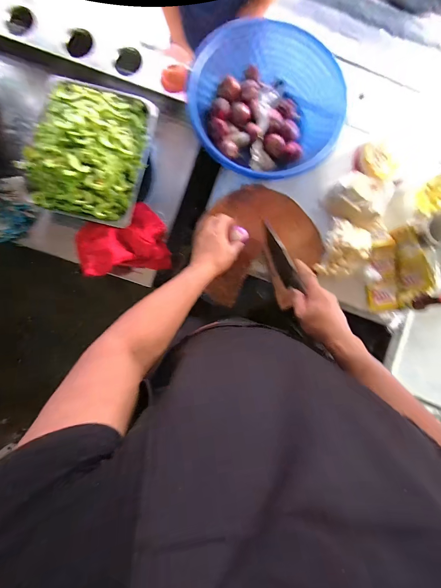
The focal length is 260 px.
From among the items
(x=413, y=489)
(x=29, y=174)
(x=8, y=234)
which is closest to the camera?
(x=413, y=489)

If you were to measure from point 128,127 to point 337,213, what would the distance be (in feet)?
1.80

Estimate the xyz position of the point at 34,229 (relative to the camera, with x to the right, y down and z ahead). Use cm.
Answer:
(-49.4, -17.1, 70.2)

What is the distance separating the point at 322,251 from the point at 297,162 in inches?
8.99

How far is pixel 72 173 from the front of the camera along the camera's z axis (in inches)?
22.03

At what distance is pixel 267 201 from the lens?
2.207 ft

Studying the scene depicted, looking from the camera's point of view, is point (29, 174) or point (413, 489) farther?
point (29, 174)

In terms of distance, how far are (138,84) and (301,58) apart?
40.9cm

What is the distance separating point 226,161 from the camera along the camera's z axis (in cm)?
59.3

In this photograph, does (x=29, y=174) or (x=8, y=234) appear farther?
(x=8, y=234)

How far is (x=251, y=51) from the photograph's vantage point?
0.64 meters

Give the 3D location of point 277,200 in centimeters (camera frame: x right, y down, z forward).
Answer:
(14.5, -23.8, 67.1)

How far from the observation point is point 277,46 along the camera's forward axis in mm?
630

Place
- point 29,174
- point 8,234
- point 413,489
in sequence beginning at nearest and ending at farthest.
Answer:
point 413,489 < point 29,174 < point 8,234

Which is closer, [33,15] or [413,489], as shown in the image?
[413,489]

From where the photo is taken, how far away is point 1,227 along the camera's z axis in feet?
2.17

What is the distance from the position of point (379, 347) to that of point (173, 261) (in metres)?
0.71

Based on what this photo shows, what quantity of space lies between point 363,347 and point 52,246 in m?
0.78

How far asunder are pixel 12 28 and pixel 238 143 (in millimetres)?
604

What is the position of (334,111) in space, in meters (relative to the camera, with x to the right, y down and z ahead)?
(0.274, -0.437, 0.634)

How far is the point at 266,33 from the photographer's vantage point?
2.024 ft

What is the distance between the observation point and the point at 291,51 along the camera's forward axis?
0.63 metres

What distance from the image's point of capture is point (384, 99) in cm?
184.0
